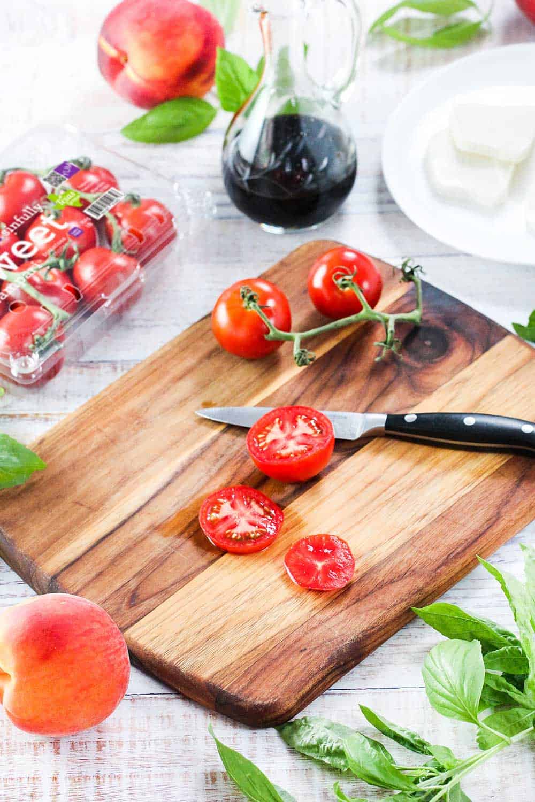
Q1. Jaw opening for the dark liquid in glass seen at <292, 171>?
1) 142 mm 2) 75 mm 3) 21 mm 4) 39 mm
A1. 2) 75 mm

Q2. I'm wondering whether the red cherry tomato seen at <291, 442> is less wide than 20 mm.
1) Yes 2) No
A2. 2) No

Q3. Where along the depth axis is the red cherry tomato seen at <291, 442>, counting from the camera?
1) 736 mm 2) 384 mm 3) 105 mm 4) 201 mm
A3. 1) 736 mm

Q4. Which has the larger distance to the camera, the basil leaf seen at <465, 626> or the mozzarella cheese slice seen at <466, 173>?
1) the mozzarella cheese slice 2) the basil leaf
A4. 1) the mozzarella cheese slice

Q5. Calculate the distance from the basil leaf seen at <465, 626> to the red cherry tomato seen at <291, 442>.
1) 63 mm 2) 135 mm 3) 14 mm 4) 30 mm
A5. 2) 135 mm

